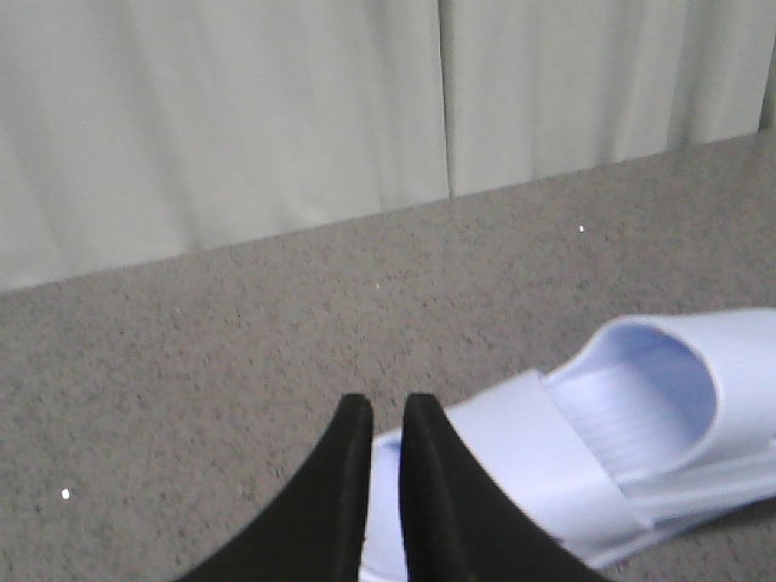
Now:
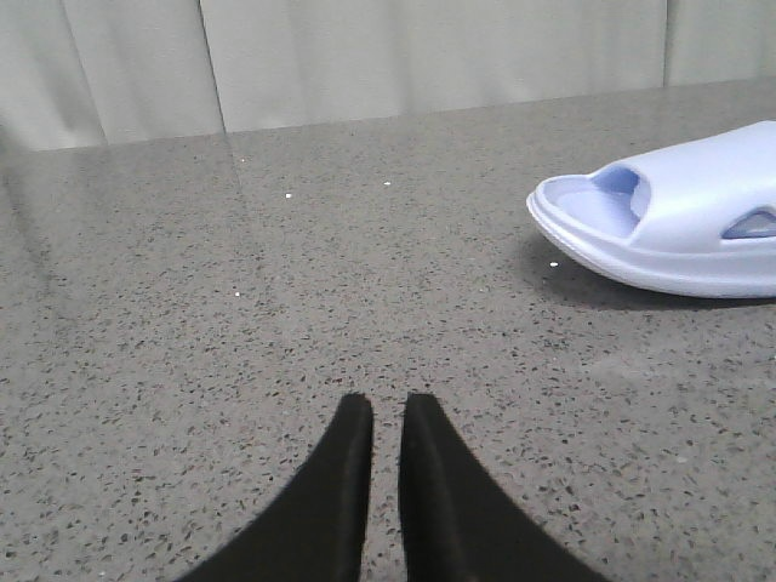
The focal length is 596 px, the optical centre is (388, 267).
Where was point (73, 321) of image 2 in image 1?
out of view
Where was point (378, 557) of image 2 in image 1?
out of view
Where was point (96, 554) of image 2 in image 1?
out of view
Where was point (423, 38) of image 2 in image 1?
[199, 174]
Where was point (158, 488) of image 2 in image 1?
out of view
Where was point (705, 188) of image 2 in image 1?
hidden
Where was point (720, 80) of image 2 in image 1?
[500, 187]
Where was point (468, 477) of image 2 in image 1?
on the gripper
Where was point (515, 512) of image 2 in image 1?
on the gripper
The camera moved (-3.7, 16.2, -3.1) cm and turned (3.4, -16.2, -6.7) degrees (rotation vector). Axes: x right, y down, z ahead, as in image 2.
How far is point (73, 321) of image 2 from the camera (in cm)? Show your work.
Same point in image 1: out of view, so can't triangulate
Estimated depth: about 30.7 cm
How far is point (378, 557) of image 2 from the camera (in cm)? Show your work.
Same point in image 1: out of view, so can't triangulate
Estimated depth: about 17.4 cm
